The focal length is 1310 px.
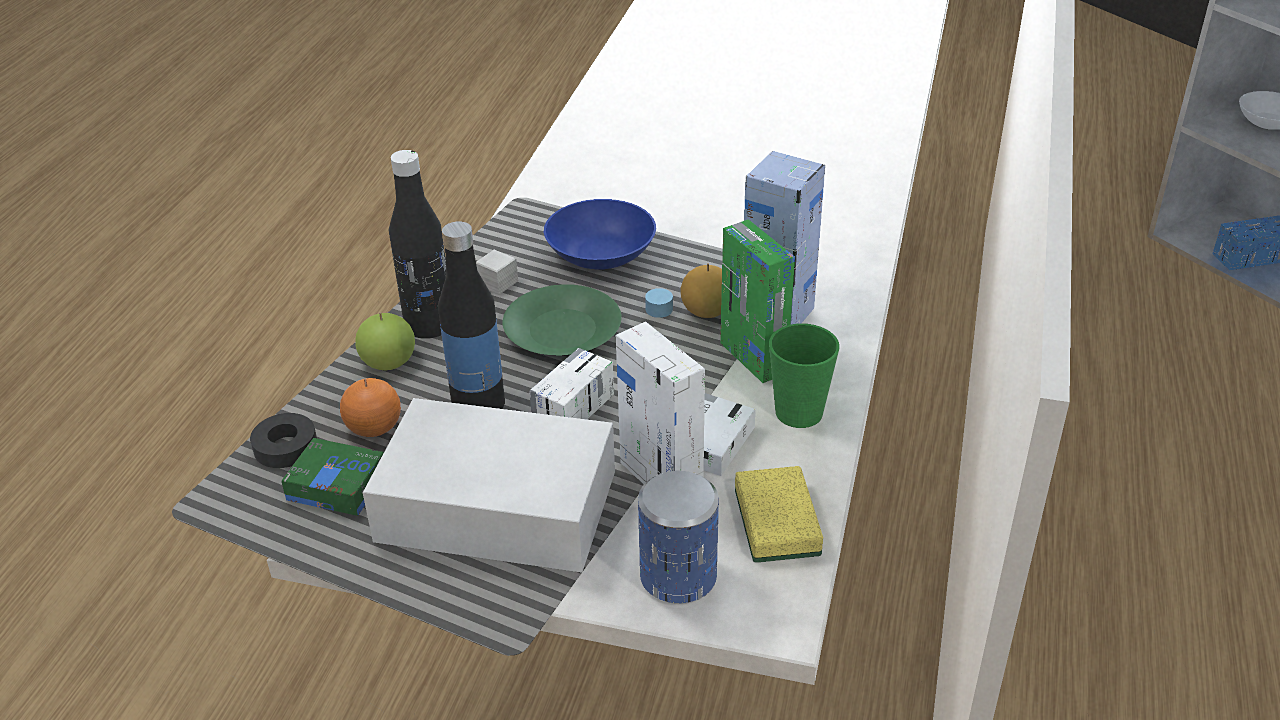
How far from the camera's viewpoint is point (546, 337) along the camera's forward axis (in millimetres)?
1563

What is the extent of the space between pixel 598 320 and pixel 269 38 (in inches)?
97.10

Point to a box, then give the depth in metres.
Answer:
(574, 387), 1.418 metres

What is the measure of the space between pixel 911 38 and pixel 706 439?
110.6cm

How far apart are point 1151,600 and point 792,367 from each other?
0.96m

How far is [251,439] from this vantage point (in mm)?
1405

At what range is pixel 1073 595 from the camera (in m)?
2.02

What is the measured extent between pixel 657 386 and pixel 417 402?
0.27 m

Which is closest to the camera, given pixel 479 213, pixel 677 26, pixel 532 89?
pixel 677 26

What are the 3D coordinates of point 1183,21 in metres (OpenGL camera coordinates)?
(1.459, 0.909, -3.517)

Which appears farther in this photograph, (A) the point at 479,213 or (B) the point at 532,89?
(B) the point at 532,89

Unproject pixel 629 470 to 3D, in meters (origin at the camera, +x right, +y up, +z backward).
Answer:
(-0.011, -0.117, -1.382)

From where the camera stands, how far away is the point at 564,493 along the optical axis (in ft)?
4.13

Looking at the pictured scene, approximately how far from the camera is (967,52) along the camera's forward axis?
11.557 feet

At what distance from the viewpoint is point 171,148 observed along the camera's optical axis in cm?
318.7

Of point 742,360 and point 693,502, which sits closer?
point 693,502

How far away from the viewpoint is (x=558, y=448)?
51.54 inches

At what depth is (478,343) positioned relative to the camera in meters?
1.39
